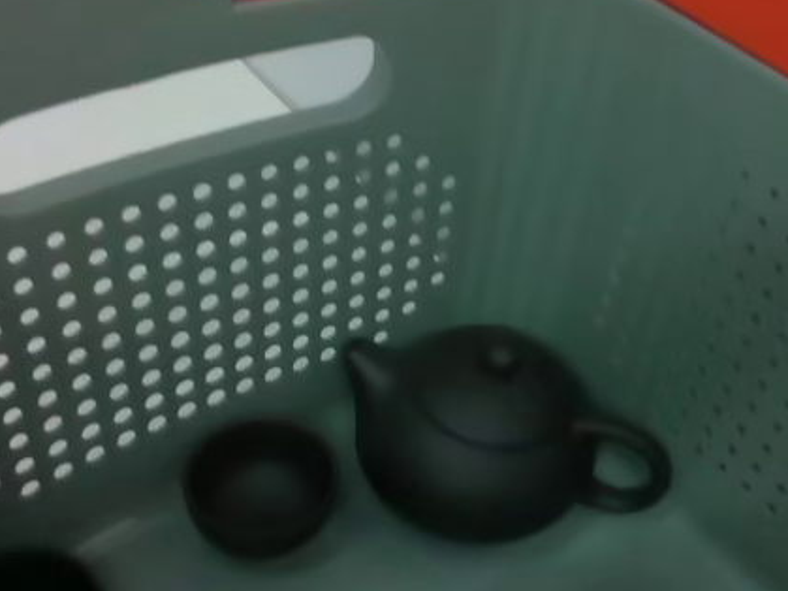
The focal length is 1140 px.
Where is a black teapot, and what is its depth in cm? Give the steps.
Position in the image: (478, 433)
Edges: (358, 447), (614, 417)
Size in pixels = √((614 - 358)² + (447 - 417)²) = 258 px
Actual size ≈ 8.6 cm
Distance from the camera = focal length × actual size / size in pixels = 1140 × 8.6 / 258 = 38.0 cm
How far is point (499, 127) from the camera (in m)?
0.36
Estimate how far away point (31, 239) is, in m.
0.29
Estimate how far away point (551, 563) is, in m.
0.38
